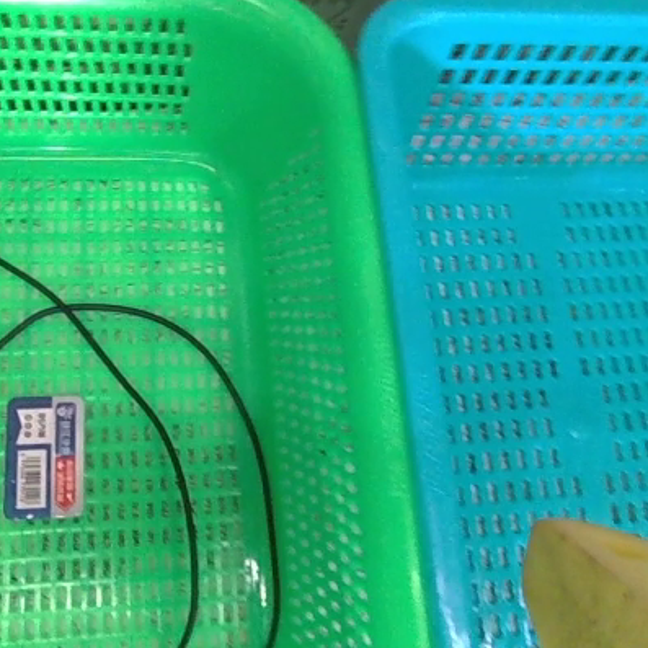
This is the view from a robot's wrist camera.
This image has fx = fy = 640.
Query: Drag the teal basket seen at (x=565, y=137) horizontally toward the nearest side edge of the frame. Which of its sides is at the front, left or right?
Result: right
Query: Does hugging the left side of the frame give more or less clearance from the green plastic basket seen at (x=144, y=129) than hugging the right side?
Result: less
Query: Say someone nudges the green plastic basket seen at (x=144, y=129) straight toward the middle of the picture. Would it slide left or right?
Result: right
